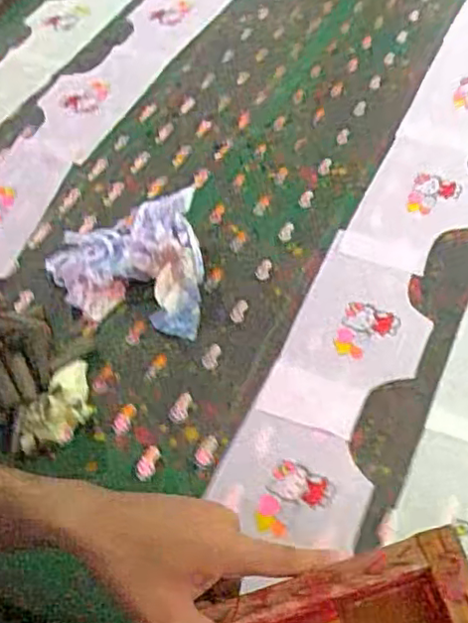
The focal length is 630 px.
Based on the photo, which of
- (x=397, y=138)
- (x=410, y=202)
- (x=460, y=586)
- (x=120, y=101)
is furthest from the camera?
(x=120, y=101)

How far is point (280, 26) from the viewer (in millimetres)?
1350

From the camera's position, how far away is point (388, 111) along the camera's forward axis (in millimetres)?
1077

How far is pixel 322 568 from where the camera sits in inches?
14.50

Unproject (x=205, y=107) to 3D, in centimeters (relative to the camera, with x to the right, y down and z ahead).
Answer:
(-5.1, -34.3, 114.0)

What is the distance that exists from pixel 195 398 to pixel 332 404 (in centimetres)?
15.9

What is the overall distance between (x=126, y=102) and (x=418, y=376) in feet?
2.537

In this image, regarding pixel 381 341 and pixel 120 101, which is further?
pixel 120 101

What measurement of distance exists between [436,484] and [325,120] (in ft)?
2.251

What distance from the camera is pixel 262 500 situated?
63.1 centimetres

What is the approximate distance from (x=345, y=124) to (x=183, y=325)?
1.598 feet

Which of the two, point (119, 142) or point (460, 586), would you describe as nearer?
point (460, 586)

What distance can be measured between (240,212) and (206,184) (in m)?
0.067

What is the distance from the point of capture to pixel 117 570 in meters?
0.357

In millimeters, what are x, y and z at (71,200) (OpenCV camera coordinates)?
(-248, -164, 981)

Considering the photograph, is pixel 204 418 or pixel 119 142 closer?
pixel 204 418

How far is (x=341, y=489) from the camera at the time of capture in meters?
0.637

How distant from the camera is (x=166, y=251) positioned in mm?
840

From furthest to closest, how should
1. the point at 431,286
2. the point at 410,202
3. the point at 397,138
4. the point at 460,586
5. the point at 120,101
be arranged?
1. the point at 120,101
2. the point at 397,138
3. the point at 410,202
4. the point at 431,286
5. the point at 460,586

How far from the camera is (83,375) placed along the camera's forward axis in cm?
73.6

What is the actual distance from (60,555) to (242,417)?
0.363m

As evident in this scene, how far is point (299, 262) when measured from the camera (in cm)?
86.9

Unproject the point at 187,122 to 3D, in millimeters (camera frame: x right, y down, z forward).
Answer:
(-83, -324, 1157)
